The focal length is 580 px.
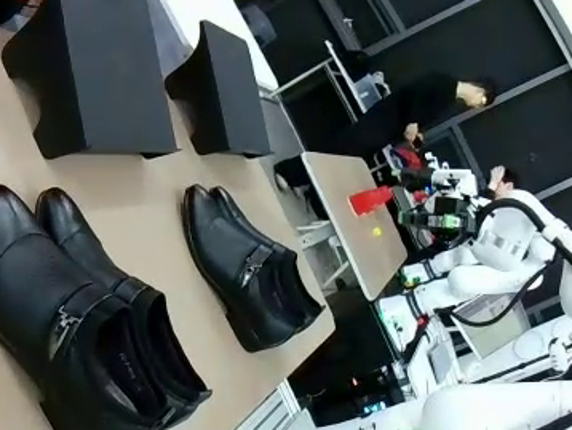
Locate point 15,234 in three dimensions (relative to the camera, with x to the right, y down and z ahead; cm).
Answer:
(-23.9, 1.3, 47.5)

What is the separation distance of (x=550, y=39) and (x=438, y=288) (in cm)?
234.8

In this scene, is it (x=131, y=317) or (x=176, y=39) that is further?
(x=176, y=39)

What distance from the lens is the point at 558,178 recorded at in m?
3.628

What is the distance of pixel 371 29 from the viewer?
3996 millimetres

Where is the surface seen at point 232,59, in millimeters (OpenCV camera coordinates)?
(-97, -297, 1079)

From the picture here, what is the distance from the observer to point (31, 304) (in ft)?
1.461

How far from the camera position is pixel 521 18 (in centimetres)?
356.8

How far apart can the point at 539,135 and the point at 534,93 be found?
0.914 feet

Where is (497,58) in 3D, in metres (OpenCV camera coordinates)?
(1.436, -1.081, 3.678)

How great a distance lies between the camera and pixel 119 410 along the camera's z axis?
434 millimetres

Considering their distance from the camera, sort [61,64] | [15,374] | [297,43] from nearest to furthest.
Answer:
[15,374] → [61,64] → [297,43]

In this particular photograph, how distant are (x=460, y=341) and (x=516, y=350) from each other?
449 mm

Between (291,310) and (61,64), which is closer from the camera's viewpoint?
(61,64)

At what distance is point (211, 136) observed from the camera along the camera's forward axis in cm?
101.2

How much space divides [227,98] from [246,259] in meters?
0.343

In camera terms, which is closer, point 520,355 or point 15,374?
point 15,374

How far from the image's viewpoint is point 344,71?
4028mm

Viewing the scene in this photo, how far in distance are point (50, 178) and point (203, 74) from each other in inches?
17.64

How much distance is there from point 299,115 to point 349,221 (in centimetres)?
236.8

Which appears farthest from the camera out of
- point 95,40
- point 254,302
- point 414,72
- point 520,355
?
point 414,72

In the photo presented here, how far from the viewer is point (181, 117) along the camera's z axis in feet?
3.346

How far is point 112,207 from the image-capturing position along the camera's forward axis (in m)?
0.709
